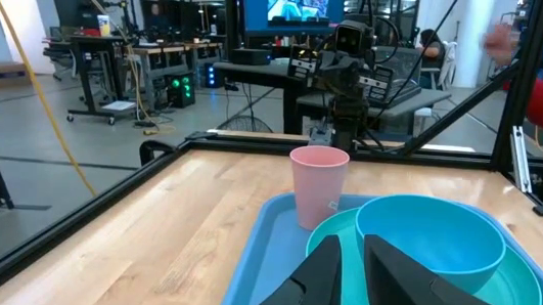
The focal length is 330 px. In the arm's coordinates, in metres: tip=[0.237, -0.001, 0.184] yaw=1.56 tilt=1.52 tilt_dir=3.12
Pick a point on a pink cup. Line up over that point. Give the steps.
Pink cup: pixel (327, 170)
Going straight down, the gripper lands: below the picture
Gap right in the picture ≈ 0.008 m
Gap up in the picture ≈ 0.304 m
Picture right, in the arm's axes = (cos(yaw), sin(yaw)) = (cos(1.56), sin(1.56)) = (0.011, 1.000)
Picture up, in the arm's axes = (-sin(yaw), cos(yaw)) = (-1.000, 0.011)
Move = gap right · picture right + gap up · picture up = 0.008 · (0.011, 1.000) + 0.304 · (-1.000, 0.011) = (-0.304, 0.011) m
New position = tip + move = (0.237, -0.001) + (-0.304, 0.011) = (-0.067, 0.010) m
Distance to move = √((-0.304)² + 0.011²) = 0.304 m
Already lined up (within 0.02 m)? 0.304 ≥ 0.02, so no
